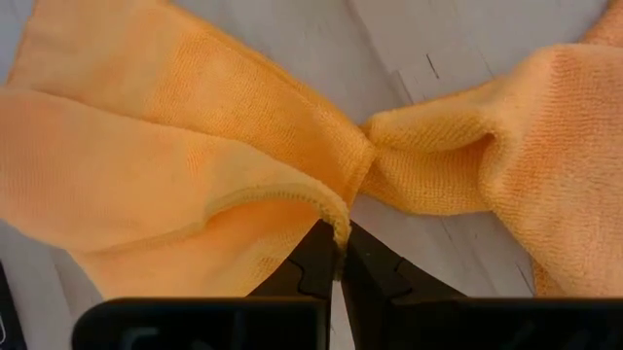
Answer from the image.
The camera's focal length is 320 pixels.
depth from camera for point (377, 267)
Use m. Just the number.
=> 0.071
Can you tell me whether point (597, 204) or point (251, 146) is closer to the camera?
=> point (597, 204)
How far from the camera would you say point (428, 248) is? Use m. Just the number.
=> 0.164
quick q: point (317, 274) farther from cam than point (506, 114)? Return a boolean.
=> False
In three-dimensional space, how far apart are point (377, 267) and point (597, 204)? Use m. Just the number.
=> 0.108
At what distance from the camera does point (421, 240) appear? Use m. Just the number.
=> 0.165
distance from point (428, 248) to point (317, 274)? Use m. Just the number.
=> 0.116
